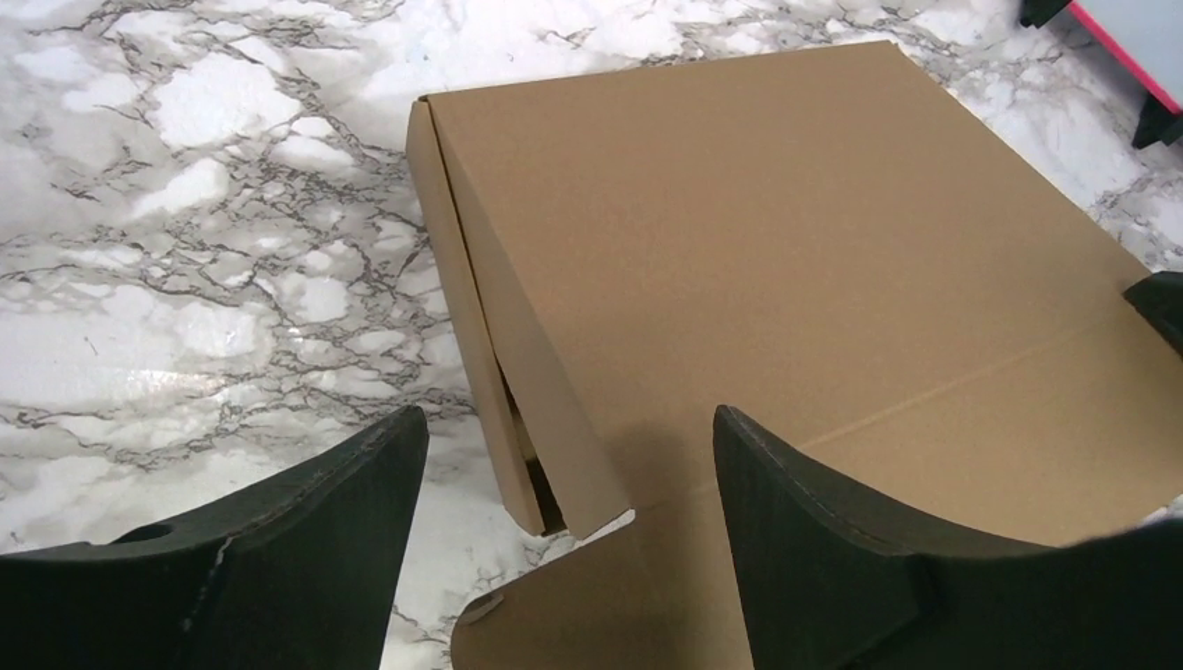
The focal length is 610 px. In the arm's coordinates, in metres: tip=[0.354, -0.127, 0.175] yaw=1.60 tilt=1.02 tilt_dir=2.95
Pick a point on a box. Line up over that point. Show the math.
Box: at (749, 233)
Spot straight below the gripper: (490, 415)
Offset right in the picture ~ 0.082 m
Offset up in the picture ~ 0.066 m
Picture right, in the arm's axes = (cos(yaw), sin(yaw)) = (cos(1.60), sin(1.60)) = (-0.029, 1.000)
Picture up, in the arm's axes = (-sin(yaw), cos(yaw)) = (-1.000, -0.029)
Move = offset right * picture right + offset up * picture up = 0.082 * (-0.029, 1.000) + 0.066 * (-1.000, -0.029) = (-0.068, 0.080) m
New position = tip + move = (0.354, -0.127) + (-0.068, 0.080) = (0.286, -0.047) m
Distance to move = sqrt((-0.068)**2 + 0.080**2) = 0.105 m
Lined up before moving (within 0.02 m)? 0.105 >= 0.02, so no
